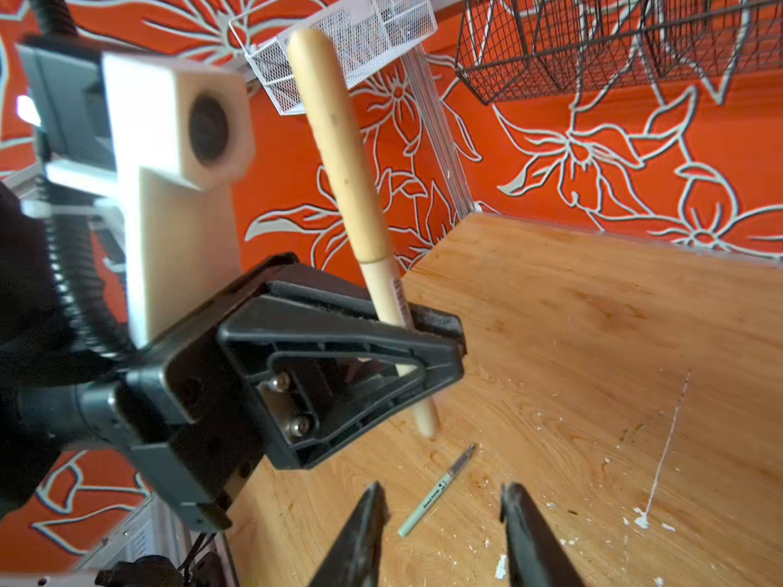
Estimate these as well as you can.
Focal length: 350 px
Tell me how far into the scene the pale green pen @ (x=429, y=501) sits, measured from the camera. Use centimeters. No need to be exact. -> That's 41 cm.
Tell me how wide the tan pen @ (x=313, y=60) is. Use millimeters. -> Around 12 mm, I'd say.
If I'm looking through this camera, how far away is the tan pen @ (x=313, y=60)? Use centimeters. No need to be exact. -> 9 cm or so.
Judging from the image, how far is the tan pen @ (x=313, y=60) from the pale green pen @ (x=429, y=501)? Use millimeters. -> Looks like 424 mm.
